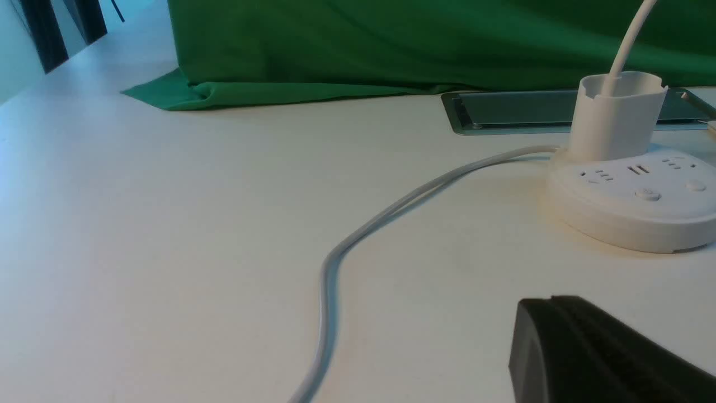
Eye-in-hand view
From the surface at (210, 231), how far is the surface at (406, 182), in cm?
Answer: About 17.6 cm
Need depth of the surface at (45, 321) from the camera. [cm]
Answer: About 33.1 cm
camera to the surface at (406, 182) distance pls
[cm]
Answer: About 45.8 cm
